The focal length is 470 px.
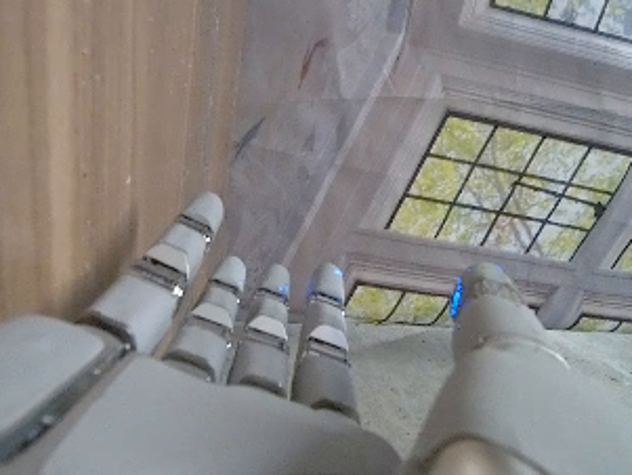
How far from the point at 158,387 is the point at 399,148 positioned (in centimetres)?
58.8

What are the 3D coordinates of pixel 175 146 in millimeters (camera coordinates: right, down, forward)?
(-77, -45, 255)

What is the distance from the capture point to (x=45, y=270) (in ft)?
0.39

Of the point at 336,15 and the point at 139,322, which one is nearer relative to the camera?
the point at 139,322

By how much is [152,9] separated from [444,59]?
0.49 meters

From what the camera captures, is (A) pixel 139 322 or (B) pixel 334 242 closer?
(A) pixel 139 322

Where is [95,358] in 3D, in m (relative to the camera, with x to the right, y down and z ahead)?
(-0.037, 0.019, 0.074)

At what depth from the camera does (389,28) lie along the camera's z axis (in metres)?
0.59

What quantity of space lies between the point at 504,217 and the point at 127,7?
61.9 centimetres

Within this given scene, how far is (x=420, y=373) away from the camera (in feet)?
2.71

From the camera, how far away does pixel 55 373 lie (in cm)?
6.7

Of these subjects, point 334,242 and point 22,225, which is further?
point 334,242

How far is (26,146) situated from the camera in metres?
0.10

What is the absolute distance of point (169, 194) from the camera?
25.4 centimetres

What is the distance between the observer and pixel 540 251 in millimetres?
706

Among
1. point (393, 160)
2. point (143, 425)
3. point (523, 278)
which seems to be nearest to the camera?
point (143, 425)

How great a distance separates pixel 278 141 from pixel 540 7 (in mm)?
343

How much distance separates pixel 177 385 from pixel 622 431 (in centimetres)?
6.2

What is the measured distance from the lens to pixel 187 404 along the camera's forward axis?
69 mm

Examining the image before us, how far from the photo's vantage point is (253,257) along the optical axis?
661 mm

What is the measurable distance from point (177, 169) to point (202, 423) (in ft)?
0.72

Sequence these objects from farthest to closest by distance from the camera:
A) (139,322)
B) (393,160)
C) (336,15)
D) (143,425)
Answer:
(393,160)
(336,15)
(139,322)
(143,425)

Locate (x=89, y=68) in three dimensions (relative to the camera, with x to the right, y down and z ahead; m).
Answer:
(-0.064, -0.044, 0.133)
